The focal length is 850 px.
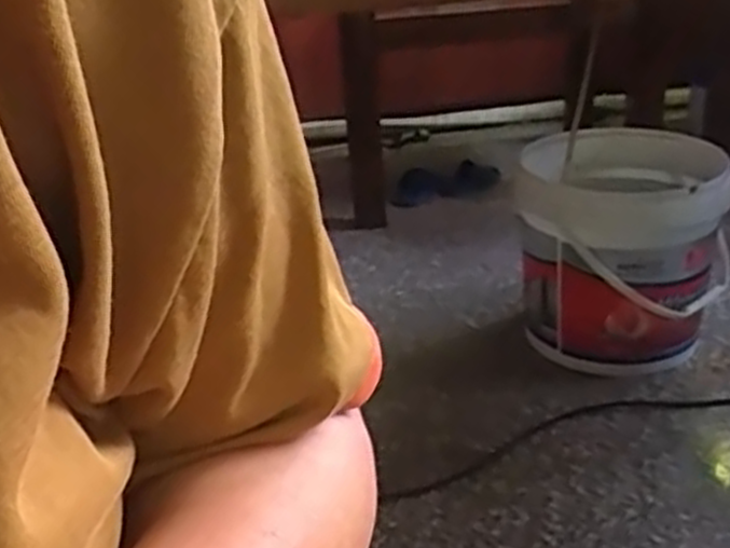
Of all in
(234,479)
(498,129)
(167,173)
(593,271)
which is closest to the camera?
(167,173)

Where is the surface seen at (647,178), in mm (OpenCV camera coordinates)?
(457, -155, 1389)

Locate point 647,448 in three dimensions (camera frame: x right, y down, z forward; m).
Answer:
(0.380, 0.234, 1.154)

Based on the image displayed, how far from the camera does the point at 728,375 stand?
1271 millimetres

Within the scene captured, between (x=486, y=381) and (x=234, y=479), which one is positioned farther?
(x=486, y=381)

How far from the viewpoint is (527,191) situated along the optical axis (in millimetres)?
1312

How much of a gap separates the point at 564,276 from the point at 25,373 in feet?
3.871

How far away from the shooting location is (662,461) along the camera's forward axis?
1.131 meters

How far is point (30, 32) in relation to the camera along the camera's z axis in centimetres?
15.1

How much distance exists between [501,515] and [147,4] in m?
0.955

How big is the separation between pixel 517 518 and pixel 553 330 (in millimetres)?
348

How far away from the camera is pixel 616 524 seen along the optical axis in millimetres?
1020

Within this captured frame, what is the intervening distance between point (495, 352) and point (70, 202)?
4.246 ft

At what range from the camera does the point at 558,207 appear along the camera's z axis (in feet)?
4.092

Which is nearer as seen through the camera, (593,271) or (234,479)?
(234,479)

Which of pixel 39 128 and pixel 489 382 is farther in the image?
pixel 489 382

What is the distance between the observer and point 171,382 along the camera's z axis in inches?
8.11

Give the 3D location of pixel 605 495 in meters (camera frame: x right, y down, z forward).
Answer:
(0.301, 0.277, 1.072)

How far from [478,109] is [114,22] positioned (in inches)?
97.44

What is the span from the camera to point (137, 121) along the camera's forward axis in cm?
18.1

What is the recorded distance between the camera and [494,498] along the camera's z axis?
1.073 meters

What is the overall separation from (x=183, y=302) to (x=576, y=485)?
981 millimetres

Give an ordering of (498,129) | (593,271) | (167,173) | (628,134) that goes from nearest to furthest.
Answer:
(167,173), (593,271), (628,134), (498,129)
